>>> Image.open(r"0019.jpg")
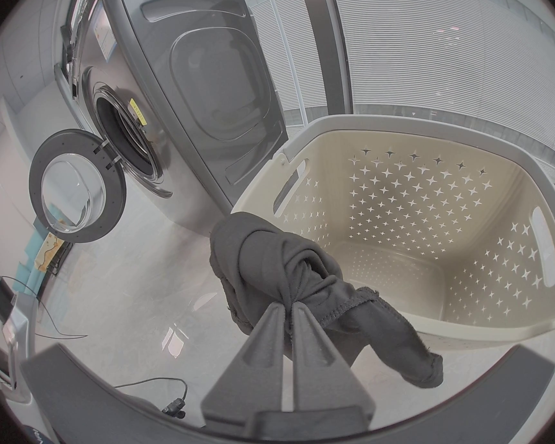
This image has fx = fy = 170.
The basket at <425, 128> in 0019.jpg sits 0.172 m from the camera.
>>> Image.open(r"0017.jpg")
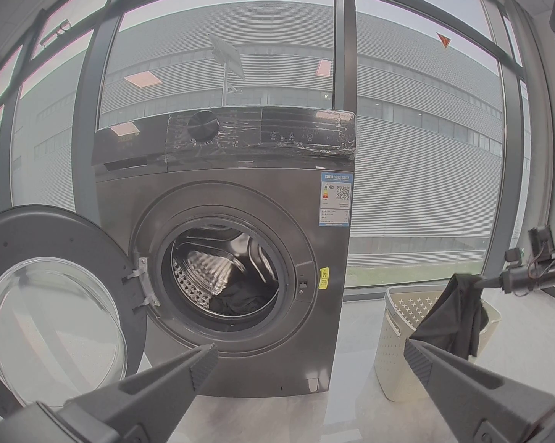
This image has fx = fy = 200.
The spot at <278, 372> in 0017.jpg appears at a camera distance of 0.488 m.
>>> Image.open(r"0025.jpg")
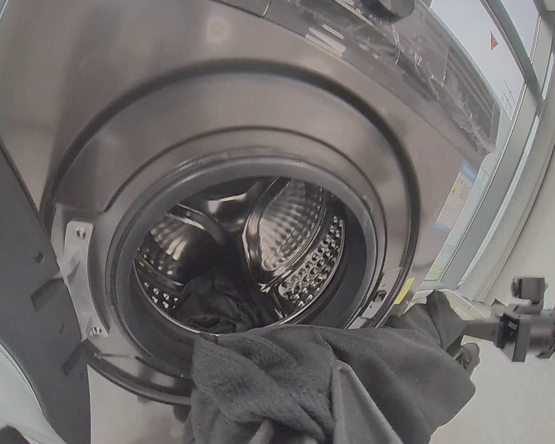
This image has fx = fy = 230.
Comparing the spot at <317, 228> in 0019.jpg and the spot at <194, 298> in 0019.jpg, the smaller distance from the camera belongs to the spot at <317, 228> in 0019.jpg.
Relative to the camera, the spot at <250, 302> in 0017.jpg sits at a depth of 0.585 m.
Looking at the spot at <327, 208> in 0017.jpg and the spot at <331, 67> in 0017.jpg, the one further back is the spot at <331, 67> in 0017.jpg.
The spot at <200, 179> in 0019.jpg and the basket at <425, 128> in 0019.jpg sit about 0.403 m from each other.
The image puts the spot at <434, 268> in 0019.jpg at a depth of 0.328 m.
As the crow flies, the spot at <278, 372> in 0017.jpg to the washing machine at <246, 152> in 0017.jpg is 0.591 m.
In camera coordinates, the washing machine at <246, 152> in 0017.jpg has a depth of 0.371 m.
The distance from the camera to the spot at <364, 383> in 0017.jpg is 0.539 m.
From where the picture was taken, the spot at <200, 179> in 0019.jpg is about 0.313 m away.
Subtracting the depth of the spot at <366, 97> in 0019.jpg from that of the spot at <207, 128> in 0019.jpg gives -0.228 m.
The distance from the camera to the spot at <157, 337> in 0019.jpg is 0.443 m.
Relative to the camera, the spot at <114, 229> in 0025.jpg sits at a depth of 0.179 m.
